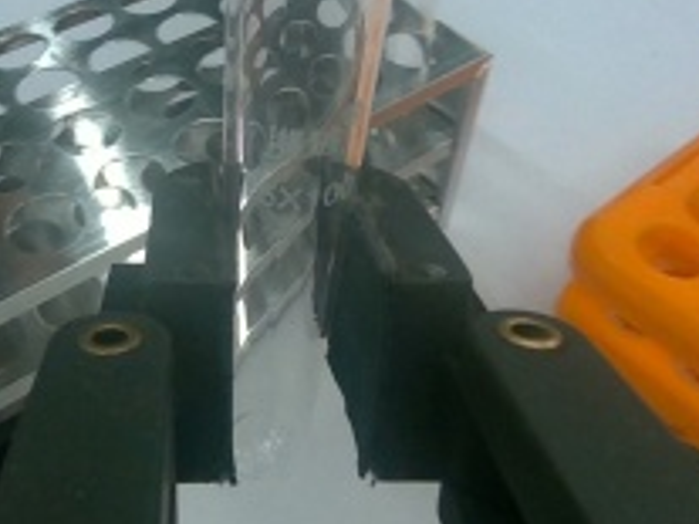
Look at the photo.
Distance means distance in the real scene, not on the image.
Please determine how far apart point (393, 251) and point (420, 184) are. The distance is about 176 mm.
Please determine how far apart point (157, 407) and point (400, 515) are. The distance is about 156 mm.
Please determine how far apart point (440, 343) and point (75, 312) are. The distance is about 130 mm.
